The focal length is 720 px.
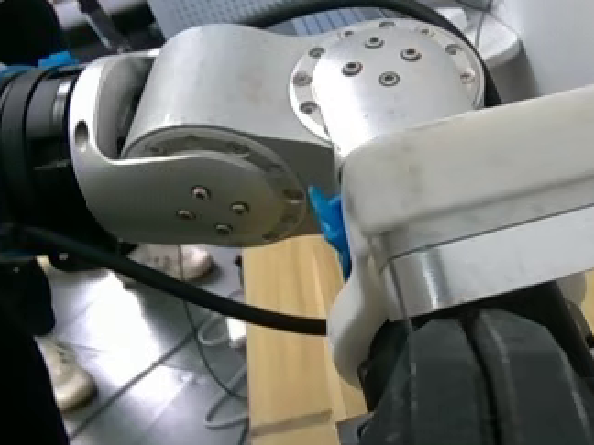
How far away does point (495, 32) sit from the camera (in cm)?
79.0

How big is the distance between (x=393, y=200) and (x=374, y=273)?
1.7 cm

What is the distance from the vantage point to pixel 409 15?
0.830ft

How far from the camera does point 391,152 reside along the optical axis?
0.112m

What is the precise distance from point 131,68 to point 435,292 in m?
0.161

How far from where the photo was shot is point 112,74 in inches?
9.16

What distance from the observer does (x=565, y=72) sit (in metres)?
0.647

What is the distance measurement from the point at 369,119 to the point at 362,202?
84 millimetres

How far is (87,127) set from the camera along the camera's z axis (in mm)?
225

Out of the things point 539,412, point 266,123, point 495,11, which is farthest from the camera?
point 495,11

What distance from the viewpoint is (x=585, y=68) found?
58.5 cm

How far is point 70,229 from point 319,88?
0.303ft

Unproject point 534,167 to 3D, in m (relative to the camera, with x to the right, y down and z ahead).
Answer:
(0.038, -0.009, 0.110)

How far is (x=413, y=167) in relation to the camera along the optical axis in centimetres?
11.2

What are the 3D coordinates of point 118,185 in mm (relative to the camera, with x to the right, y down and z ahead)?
(-51, -10, 221)

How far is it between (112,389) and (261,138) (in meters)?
1.429

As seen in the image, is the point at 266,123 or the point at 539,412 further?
the point at 266,123

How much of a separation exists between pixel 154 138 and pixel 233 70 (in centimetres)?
3.1

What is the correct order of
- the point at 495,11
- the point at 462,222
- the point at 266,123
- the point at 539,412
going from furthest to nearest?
the point at 495,11 → the point at 266,123 → the point at 462,222 → the point at 539,412

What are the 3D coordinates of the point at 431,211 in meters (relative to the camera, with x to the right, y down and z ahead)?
(0.021, -0.002, 0.111)

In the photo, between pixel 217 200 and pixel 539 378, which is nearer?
pixel 539 378

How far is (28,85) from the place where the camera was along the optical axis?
0.782 feet
